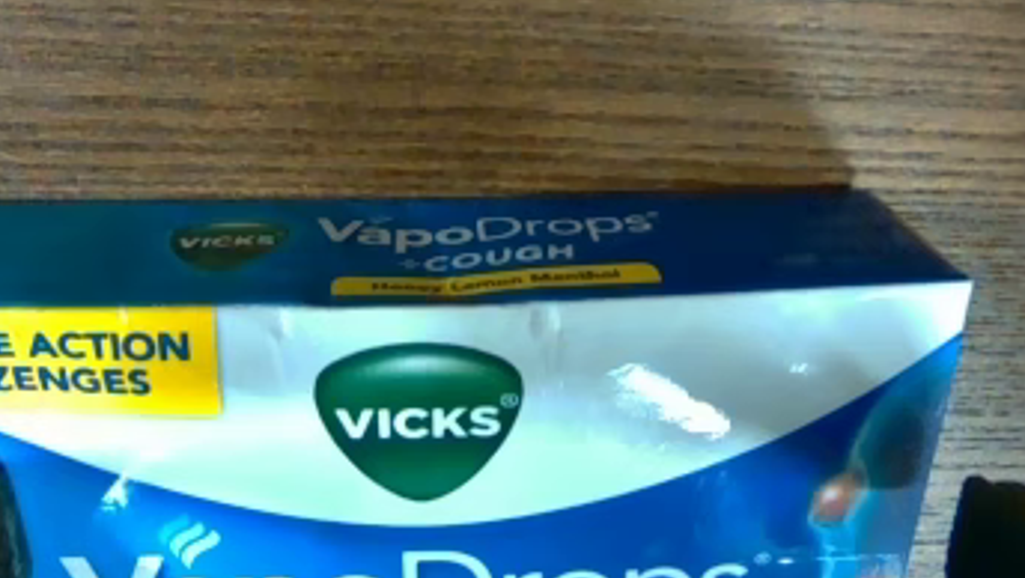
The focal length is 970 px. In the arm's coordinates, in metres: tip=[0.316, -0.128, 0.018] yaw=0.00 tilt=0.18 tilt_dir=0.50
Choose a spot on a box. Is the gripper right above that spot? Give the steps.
Box: at (445, 451)
Where the gripper would land: (508, 508)
Error right in the picture ≈ -0.006 m
Error up in the picture ≈ 0.007 m
Picture right, in the arm's axes = (cos(yaw), sin(yaw)) = (cos(0.00), sin(0.00)) = (1.000, 0.000)
Picture up, in the arm's axes = (-sin(yaw), cos(yaw)) = (0.000, 1.000)
Move = error right × picture right + error up × picture up = -0.006 × (1.000, 0.000) + 0.007 × (0.000, 1.000) = (-0.006, 0.007) m
New position = tip + move = (0.316, -0.128) + (-0.006, 0.007) = (0.310, -0.121) m
Length of the move = √((-0.006)² + 0.007²) = 0.009 m
Lined up (within 0.02 m)? 0.009 < 0.02, so yes
